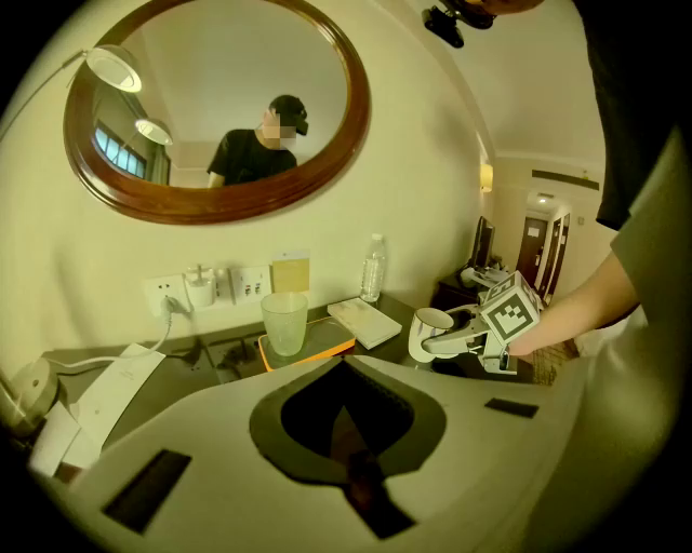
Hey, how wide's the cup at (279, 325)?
6.4 cm
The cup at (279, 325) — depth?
23.7 cm
